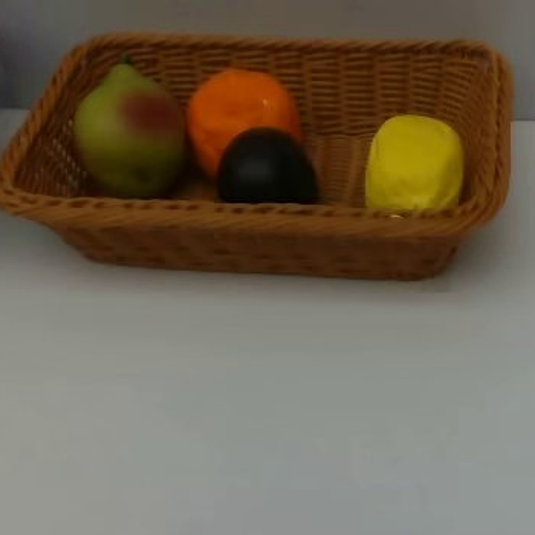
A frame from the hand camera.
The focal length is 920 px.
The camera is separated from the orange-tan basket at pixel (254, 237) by 51.3 cm.
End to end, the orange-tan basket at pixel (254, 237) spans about 29.3 cm.
